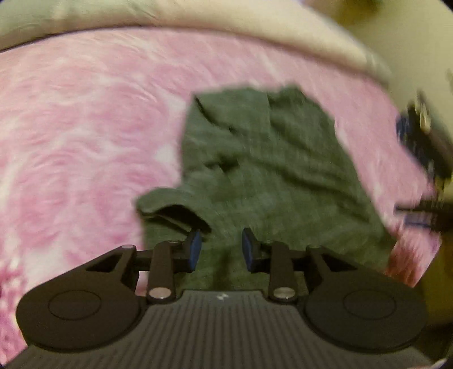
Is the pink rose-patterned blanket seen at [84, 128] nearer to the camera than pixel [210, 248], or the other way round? pixel [210, 248]
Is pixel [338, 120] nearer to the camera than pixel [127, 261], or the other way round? pixel [127, 261]
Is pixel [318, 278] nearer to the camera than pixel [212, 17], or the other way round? pixel [318, 278]
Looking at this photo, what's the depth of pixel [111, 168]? 22.9 cm
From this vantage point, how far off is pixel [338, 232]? 24.5 cm
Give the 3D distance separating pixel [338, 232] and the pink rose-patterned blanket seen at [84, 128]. 37.6 cm
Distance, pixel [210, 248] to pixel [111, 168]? 14.8 cm
